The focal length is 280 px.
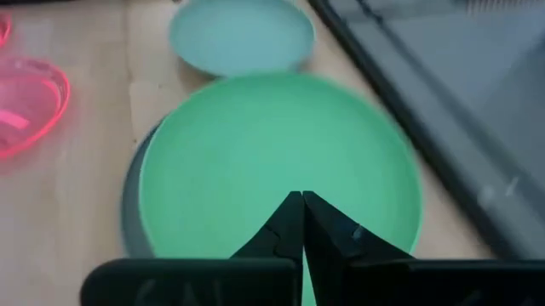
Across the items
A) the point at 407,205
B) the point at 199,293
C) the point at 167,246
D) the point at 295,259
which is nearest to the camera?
the point at 199,293

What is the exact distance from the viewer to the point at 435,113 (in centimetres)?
43.0

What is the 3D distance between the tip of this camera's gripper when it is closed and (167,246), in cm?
14.1

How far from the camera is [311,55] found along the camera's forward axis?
382 mm

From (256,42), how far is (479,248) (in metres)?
0.352

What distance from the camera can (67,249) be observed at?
234 mm

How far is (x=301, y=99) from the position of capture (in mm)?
298

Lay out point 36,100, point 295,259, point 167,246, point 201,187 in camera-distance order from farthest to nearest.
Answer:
1. point 36,100
2. point 201,187
3. point 167,246
4. point 295,259

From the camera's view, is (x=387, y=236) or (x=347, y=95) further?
(x=347, y=95)

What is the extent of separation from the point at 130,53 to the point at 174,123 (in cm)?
17.3

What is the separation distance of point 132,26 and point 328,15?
28.9cm

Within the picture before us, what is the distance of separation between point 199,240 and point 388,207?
15.9 centimetres

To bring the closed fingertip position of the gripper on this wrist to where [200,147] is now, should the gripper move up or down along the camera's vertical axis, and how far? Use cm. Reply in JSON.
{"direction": "up", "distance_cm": 2.6}

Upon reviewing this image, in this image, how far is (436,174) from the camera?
0.293m

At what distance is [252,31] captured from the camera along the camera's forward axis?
398 millimetres

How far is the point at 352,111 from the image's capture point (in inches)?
10.98

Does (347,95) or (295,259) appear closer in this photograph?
(295,259)

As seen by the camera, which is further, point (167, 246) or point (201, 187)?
point (201, 187)

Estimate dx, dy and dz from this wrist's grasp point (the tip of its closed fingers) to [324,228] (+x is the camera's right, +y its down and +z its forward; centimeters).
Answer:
(0.3, 0.1, -3.6)

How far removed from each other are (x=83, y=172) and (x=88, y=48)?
7.66 inches

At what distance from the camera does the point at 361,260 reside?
2.22 inches

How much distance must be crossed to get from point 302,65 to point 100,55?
10.58 inches

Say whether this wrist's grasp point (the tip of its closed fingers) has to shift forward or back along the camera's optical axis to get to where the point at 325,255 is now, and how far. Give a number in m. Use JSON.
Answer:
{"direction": "back", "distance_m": 0.037}

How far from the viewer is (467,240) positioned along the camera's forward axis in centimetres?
25.8

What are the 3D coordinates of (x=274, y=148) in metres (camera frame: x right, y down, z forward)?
(0.002, -0.007, 0.287)

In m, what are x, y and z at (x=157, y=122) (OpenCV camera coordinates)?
(-0.129, -0.036, 0.309)

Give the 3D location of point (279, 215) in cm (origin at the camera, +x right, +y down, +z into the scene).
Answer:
(0.2, 1.8, 8.2)
